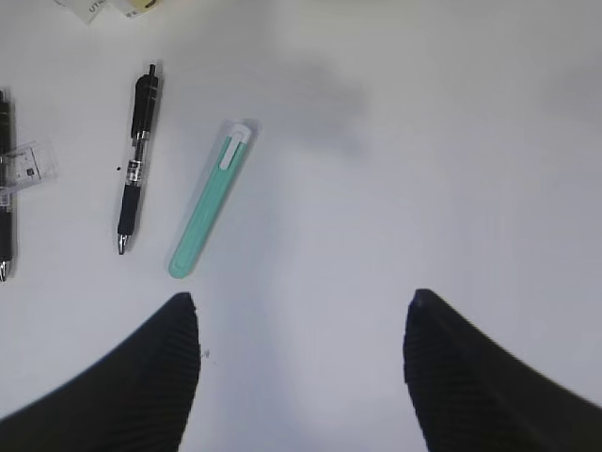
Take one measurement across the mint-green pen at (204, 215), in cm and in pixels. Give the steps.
True span ~ 12.8 cm
Edges: (177, 278), (245, 125)
Apparent span = sqrt((245 - 177)**2 + (278 - 125)**2) = 167 px
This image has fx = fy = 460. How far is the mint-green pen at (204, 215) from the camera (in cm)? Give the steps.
Depth = focal length * true span / apparent span = 460 * 12.8 / 167 = 35.3 cm
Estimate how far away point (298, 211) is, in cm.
35.7
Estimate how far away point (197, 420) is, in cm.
36.3
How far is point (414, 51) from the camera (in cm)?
35.2
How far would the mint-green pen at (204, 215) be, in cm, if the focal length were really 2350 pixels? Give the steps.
Depth = focal length * true span / apparent span = 2350 * 12.8 / 167 = 180.1 cm
